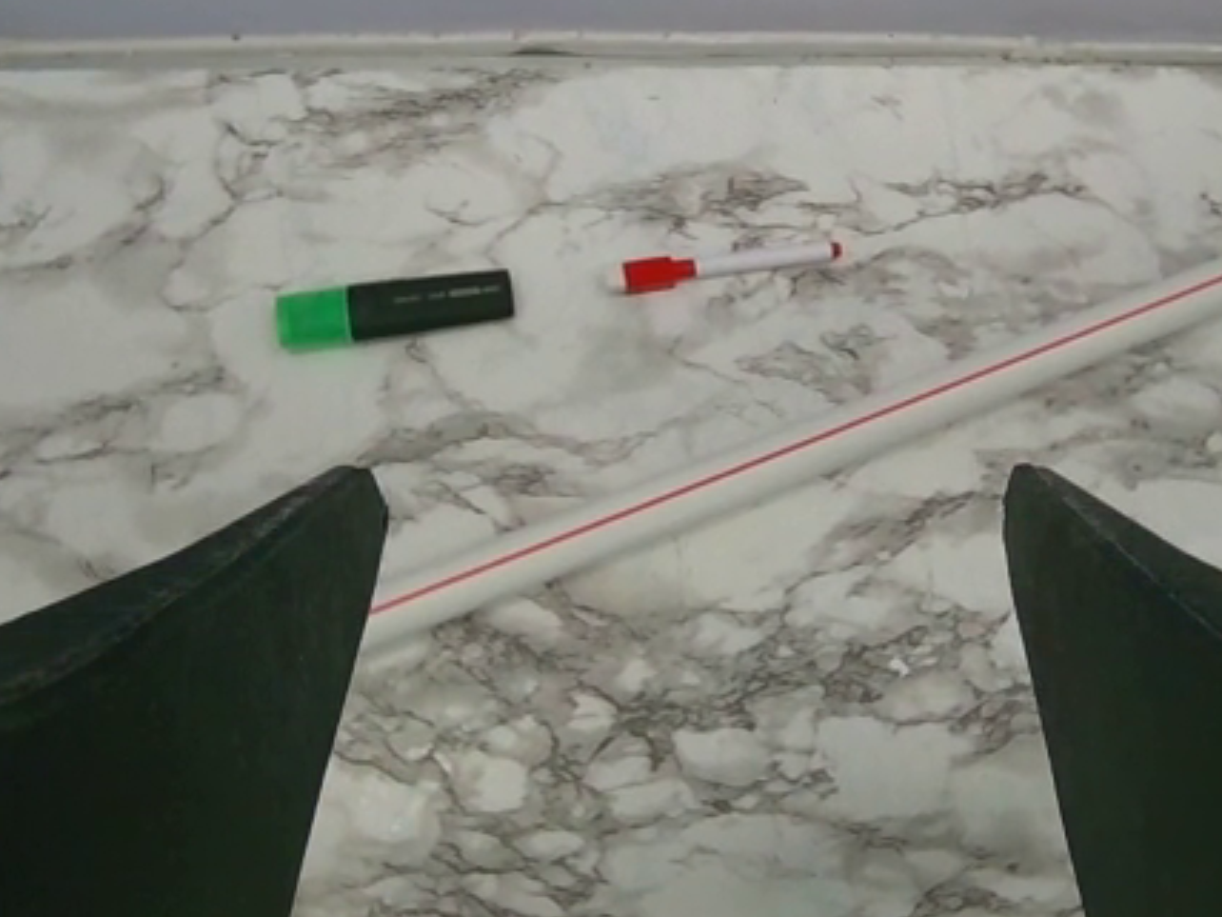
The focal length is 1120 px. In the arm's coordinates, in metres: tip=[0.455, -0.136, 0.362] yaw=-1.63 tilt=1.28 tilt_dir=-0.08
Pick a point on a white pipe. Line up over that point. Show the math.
White pipe: pixel (615, 524)
Where the gripper would land: (659, 721)
Offset right in the image ≈ -0.022 m
Offset up in the image ≈ 0.082 m
Image right, in the arm's axes = (cos(yaw), sin(yaw)) = (cos(-1.63), sin(-1.63)) = (-0.059, -0.998)
Image up, in the arm's axes = (-sin(yaw), cos(yaw)) = (0.998, -0.059)
Move = offset right × image right + offset up × image up = -0.022 × (-0.059, -0.998) + 0.082 × (0.998, -0.059) = (0.083, 0.017) m
Target = tip + move = (0.455, -0.136) + (0.083, 0.017) = (0.538, -0.119) m
Length of the move = √(0.083² + 0.017²) = 0.085 m
Lined up to begin with (within 0.02 m)? 0.085 ≥ 0.02, so no
